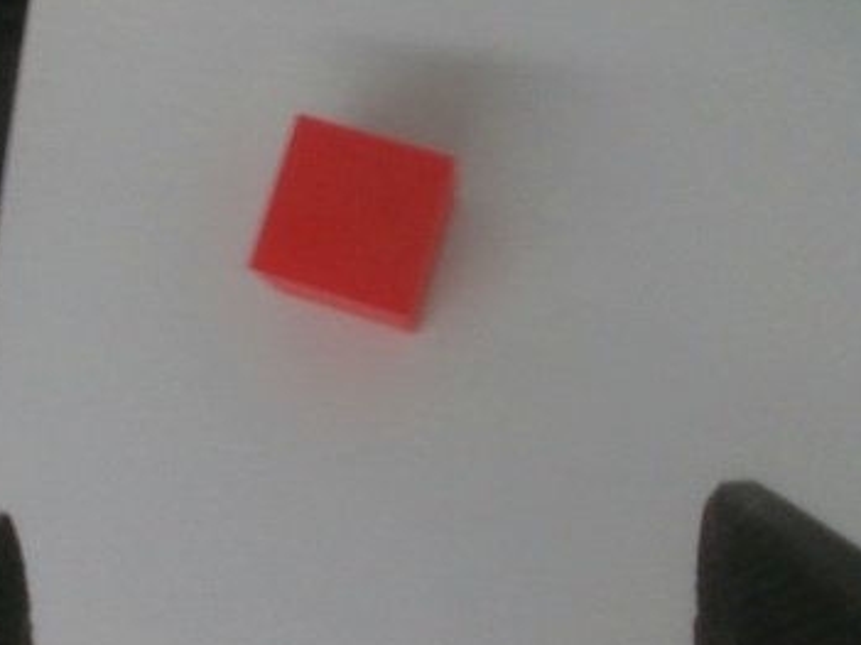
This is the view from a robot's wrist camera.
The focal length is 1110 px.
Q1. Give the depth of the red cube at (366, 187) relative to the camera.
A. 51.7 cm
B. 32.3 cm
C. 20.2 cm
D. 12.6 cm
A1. B. 32.3 cm

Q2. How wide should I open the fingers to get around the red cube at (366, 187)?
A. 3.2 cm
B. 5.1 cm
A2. B. 5.1 cm

